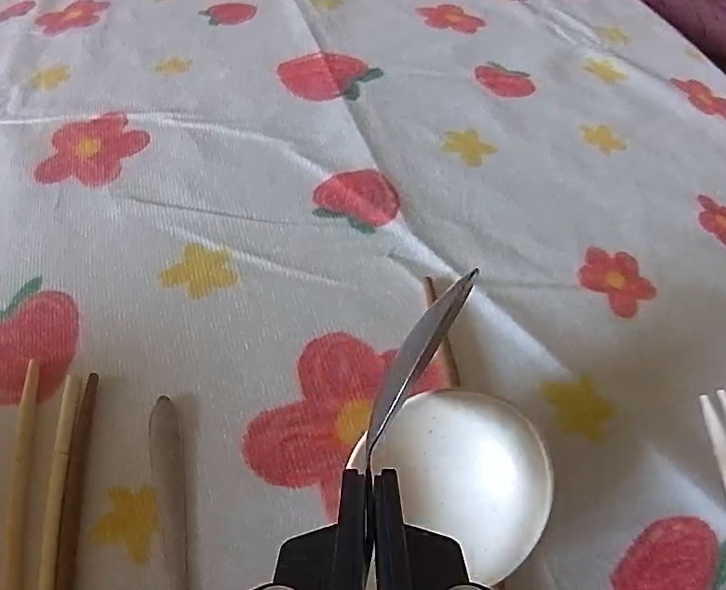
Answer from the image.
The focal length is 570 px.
dist the spot at <692, 391> to the spot at <23, 50>?
A) 41.2 cm
B) 20.5 cm
Answer:
A) 41.2 cm
Range to the spot at <416, 531>?
A) 5.8 cm
B) 16.7 cm
C) 9.8 cm
Answer:
C) 9.8 cm
depth check: the spot at <131, 396> vs the spot at <703, 354>, which is farther
A) the spot at <703, 354>
B) the spot at <131, 396>
Answer:
A) the spot at <703, 354>
camera distance: the spot at <692, 391> less than the spot at <23, 50>?
A) No
B) Yes
Answer:
B) Yes
how far between the spot at <10, 218> and the spot at <416, 531>
A) 9.1 cm
B) 14.0 cm
C) 21.4 cm
Answer:
C) 21.4 cm
